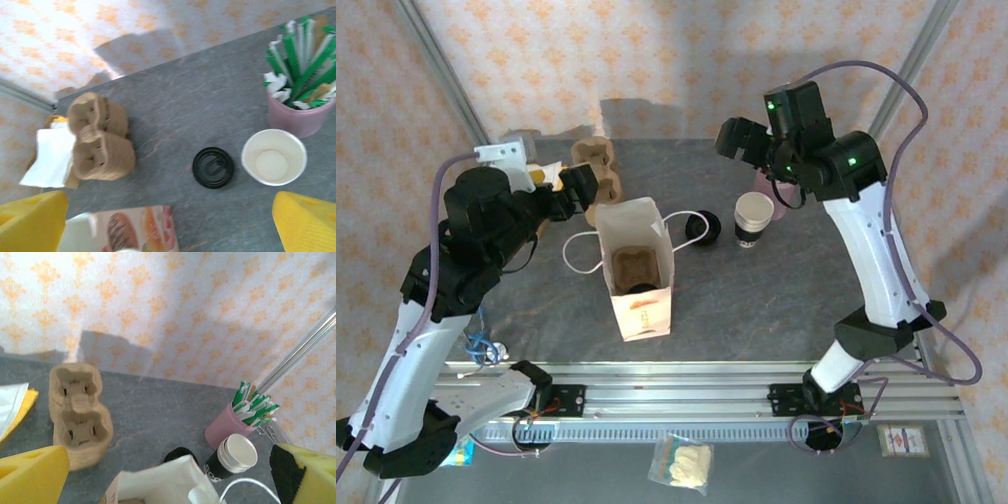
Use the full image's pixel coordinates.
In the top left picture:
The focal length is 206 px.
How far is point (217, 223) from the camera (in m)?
0.448
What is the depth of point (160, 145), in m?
0.571
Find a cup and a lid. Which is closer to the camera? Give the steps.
Cup: at (274, 157), depth ~ 40.6 cm
Lid: at (212, 167), depth ~ 46.1 cm
Comparison: 40.6 < 46.1
Closer to the camera: cup
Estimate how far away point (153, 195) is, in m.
0.532
